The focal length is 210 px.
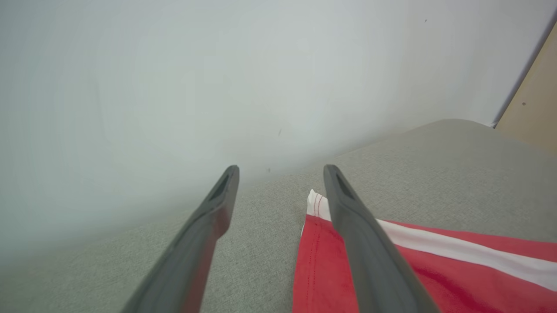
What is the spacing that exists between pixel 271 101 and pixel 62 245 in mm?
456

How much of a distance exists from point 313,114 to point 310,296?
370mm

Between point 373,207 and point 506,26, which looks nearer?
point 373,207

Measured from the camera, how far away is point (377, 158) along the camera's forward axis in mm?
394

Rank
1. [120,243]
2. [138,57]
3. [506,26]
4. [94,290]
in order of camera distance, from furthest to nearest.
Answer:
[506,26]
[138,57]
[120,243]
[94,290]

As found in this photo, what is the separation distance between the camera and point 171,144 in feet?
1.170

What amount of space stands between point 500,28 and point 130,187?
1.133m

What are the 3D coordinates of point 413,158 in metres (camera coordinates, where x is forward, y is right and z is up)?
(0.393, 0.253, 0.015)

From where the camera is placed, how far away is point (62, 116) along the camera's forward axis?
26.9 cm

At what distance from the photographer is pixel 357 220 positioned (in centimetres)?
7.3

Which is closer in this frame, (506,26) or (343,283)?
(343,283)

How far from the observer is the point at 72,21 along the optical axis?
0.230m

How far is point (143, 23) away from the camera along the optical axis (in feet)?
0.864

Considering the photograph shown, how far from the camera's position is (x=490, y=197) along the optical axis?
0.304 meters

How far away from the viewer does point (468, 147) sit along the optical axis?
427 millimetres

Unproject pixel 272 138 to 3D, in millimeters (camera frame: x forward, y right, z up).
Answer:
(449, -16, 58)

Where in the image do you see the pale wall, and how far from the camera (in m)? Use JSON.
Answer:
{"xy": [174, 87], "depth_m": 0.317}

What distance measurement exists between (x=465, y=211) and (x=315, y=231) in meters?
0.216
